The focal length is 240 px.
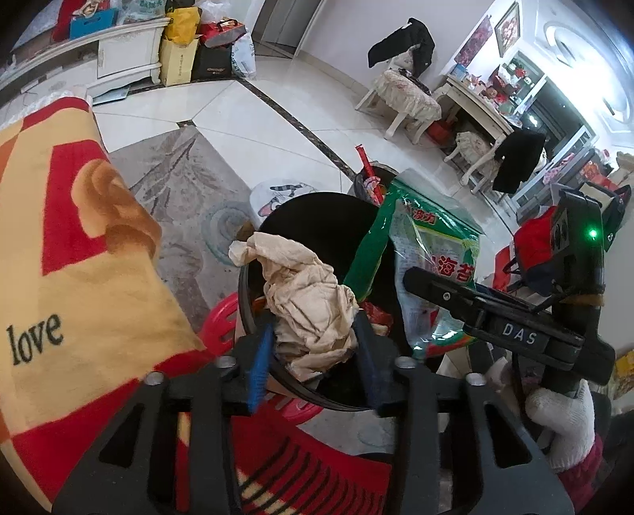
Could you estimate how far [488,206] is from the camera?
2.12 m

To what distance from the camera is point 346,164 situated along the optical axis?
1.23 m

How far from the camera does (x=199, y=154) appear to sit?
33.75 inches

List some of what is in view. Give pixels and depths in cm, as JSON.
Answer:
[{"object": "black bin", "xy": [325, 221], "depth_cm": 25.7}]

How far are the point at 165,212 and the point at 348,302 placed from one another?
76.9 centimetres

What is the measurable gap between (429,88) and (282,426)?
2.59 m

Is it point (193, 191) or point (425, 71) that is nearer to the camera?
point (193, 191)

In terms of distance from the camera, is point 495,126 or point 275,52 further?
point 275,52

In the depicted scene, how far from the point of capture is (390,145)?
5.479ft

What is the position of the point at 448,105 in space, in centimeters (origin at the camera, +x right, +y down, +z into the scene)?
(167.6, -190.9, 224.6)

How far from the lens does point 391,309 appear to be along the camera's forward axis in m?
0.29

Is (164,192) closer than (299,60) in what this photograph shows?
Yes

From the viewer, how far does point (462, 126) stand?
249.0 centimetres

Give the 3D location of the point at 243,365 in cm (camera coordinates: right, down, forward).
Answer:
(-2.5, 3.7, 7.8)

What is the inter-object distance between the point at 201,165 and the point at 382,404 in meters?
0.98

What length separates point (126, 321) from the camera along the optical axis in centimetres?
10.0

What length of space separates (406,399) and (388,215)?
0.14 metres

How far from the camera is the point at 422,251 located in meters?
0.16
